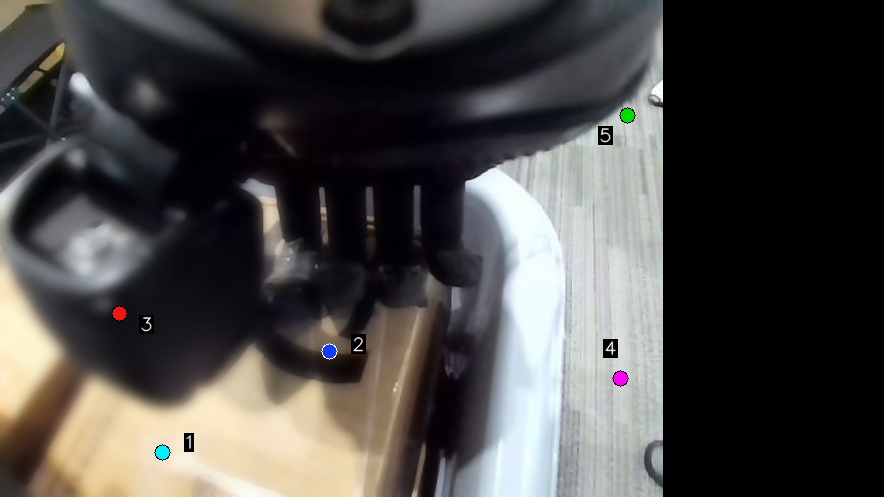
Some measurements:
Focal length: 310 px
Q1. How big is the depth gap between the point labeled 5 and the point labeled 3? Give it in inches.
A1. 30.6 inches

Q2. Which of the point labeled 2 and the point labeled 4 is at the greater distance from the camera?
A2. The point labeled 4

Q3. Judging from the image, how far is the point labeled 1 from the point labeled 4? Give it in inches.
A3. 30.2 inches

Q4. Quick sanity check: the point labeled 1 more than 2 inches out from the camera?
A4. Yep

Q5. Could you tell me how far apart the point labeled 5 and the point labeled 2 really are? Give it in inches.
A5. 44.2 inches

